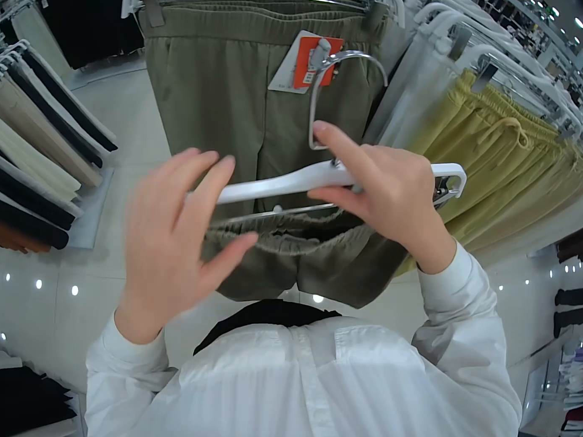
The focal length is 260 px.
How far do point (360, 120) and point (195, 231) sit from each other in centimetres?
39.3

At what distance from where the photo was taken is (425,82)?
314 mm

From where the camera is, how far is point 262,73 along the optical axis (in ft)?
1.083

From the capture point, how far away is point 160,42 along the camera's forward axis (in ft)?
0.834

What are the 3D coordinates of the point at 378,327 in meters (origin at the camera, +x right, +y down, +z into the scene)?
(0.100, 0.120, 0.261)

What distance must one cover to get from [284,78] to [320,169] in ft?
0.696

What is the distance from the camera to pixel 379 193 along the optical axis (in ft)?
0.588

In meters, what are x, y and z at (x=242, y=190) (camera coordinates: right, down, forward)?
(-0.039, -0.022, 0.205)

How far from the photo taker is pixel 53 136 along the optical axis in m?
0.891

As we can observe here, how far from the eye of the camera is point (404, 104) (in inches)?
14.96

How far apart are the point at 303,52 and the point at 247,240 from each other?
10.52 inches

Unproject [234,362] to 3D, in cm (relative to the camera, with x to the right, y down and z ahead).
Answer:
(-5.0, 13.5, 21.2)

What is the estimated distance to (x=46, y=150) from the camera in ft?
3.007

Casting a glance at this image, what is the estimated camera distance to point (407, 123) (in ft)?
1.267

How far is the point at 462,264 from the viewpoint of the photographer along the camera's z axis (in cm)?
24.9
